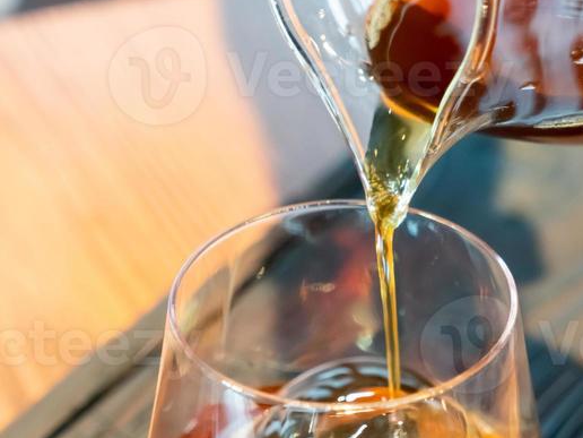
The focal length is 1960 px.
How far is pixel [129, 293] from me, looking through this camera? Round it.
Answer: About 23 in.
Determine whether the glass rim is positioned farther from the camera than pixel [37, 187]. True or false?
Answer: False.
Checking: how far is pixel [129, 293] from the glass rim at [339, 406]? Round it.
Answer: About 8 in.
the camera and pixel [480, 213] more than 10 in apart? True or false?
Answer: True.
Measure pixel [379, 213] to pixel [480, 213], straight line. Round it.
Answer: About 6 in.
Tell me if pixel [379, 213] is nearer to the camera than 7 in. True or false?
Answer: False.
